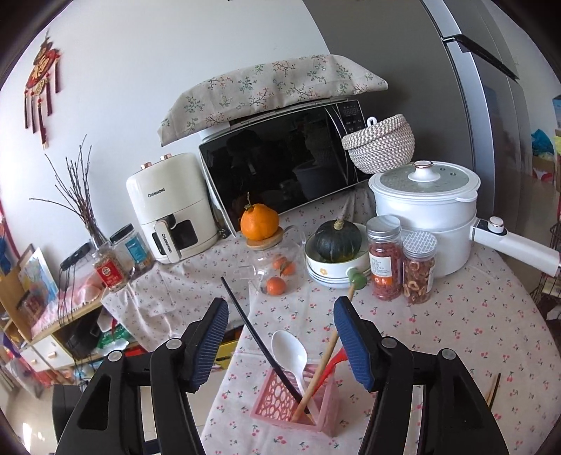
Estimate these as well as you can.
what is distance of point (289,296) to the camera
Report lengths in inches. 17.9 inches
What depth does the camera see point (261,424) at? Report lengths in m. 0.233 metres
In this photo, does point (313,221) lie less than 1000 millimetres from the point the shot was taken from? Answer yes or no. yes
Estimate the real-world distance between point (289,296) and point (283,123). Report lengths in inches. 15.9 inches
